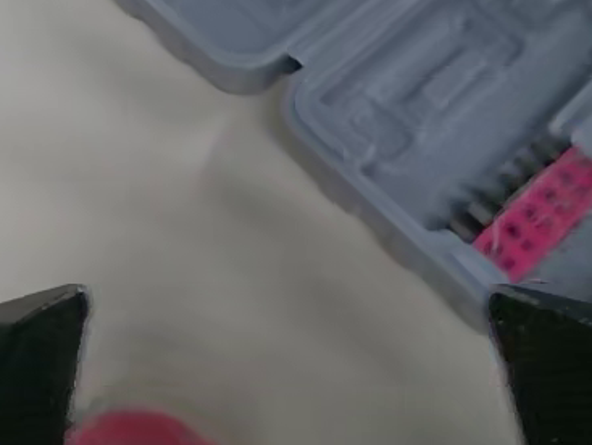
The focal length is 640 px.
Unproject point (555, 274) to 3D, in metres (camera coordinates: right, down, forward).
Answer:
(0.072, 0.015, 0.183)

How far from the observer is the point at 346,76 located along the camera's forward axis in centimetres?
20.8

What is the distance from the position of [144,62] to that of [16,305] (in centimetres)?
15.3

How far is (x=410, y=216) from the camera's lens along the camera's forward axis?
0.186 m

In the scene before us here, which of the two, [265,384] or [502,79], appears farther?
[502,79]

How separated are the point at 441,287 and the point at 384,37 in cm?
8.6

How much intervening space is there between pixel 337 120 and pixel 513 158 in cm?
5.3

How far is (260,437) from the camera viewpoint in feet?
0.543

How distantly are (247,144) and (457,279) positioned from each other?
7.8 centimetres

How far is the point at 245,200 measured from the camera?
0.649ft

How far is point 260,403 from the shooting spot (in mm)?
170

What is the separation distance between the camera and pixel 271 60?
0.672 ft

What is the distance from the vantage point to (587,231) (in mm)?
186

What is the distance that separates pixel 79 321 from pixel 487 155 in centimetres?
13.8

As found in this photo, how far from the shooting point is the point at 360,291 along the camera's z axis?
186 mm

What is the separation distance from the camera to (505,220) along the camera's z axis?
182mm

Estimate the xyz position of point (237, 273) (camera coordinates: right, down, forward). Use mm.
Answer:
(-17, 15, 187)

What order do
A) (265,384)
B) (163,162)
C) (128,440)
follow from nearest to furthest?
(128,440)
(265,384)
(163,162)

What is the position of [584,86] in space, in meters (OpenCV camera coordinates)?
(0.090, -0.043, 0.210)

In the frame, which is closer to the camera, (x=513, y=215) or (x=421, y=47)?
(x=513, y=215)

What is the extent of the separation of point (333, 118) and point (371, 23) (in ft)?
0.125

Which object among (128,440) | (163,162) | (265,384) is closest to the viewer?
(128,440)
